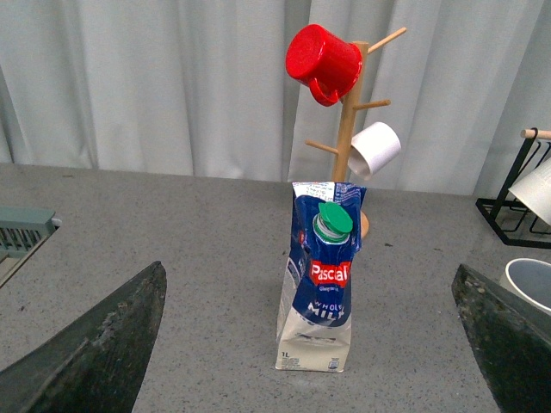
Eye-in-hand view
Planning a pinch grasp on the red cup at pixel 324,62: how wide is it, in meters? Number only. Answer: 0.094
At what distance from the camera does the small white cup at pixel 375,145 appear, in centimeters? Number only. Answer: 51.3
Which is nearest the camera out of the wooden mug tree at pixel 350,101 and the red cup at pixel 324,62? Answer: red cup
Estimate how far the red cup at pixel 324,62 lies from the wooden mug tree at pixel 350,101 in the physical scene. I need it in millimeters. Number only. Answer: 91
